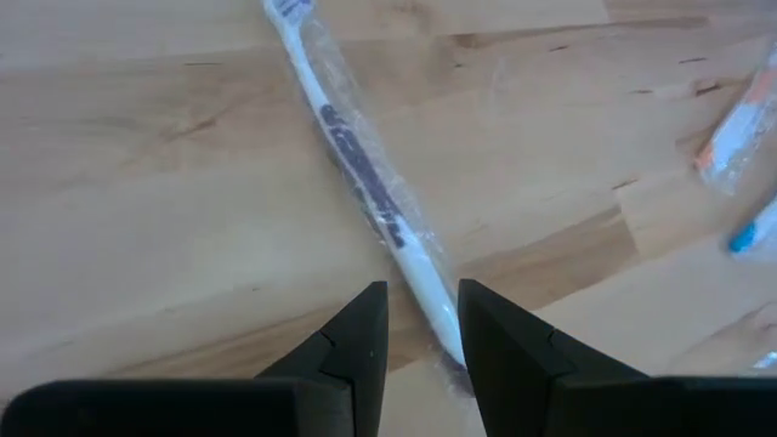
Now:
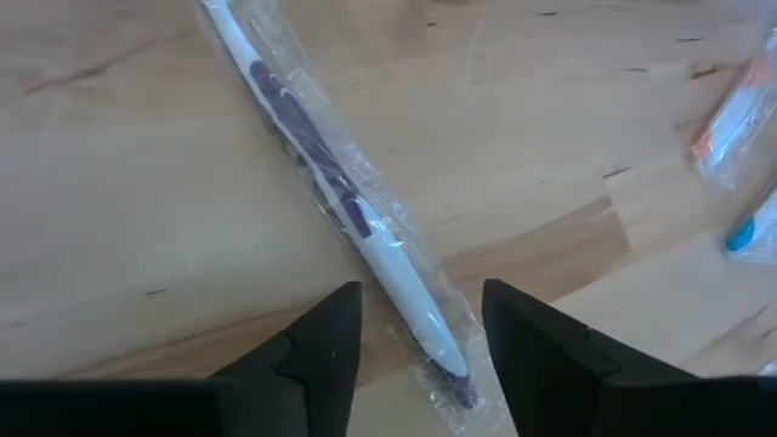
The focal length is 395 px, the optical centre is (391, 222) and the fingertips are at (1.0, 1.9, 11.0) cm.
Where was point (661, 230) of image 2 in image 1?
[666, 234]
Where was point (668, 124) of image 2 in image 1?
[671, 139]
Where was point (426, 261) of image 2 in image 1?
[447, 266]
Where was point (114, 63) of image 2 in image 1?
[220, 116]
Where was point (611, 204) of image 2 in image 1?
[620, 212]
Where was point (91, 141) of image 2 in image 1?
[207, 176]
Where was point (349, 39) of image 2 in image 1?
[394, 83]
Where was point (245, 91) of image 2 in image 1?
[317, 130]
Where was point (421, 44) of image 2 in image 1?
[452, 83]
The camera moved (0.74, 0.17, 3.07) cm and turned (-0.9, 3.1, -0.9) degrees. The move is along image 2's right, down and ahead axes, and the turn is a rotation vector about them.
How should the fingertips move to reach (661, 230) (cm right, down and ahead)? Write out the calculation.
In image 1: (666, 234)
Lens distortion: small
Corrected for the turn = (666, 234) rotated by (0.9, -3.1, 0.9) degrees = (635, 231)
Parallax in x = 635 − 661 = -26 px
Pixels from centre = 635 − 391 = 244 px
Depth = (focal length × move right − pixels from centre × move ahead) ÷ parallax = (395 × 0.74 − 244 × 3.07) ÷ (-26) = (292.3 − 749.08) ÷ (-26) = -456.78 ÷ (-26) = 17.6 cm
Right of the camera ≈ 12.2 cm
Down from the camera ≈ 0.4 cm
Offset = (right, down, depth) − fingertips = (12.2, 0.4, 17.6) − (1.0, 1.9, 11.0) = (11.2, -1.5, 6.6) cm
Between the fingers? no
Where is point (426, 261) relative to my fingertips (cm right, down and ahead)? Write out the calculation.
In image 1: (447, 266)
Lens distortion: small
Corrected for the turn = (447, 266) rotated by (0.9, -3.1, 0.9) degrees = (425, 260)
Parallax in x = 425 − 426 = -1 px, too small to triangulate
Estimated depth ≈ 12.7 cm
Right of the camera = (x − centre x) × depth ÷ focal length = (426 − 391) × 12.7 ÷ 395 = 1.1 cm
Down from the camera = (y − centre y) × depth ÷ focal length = (261 − 222) × 12.7 ÷ 395 = 1.3 cm
Offset = (right, down, depth) − fingertips = (1.1, 1.3, 12.7) − (1.0, 1.9, 11.0) = (0.1, -0.6, 1.7) cm
Between the fingers? no
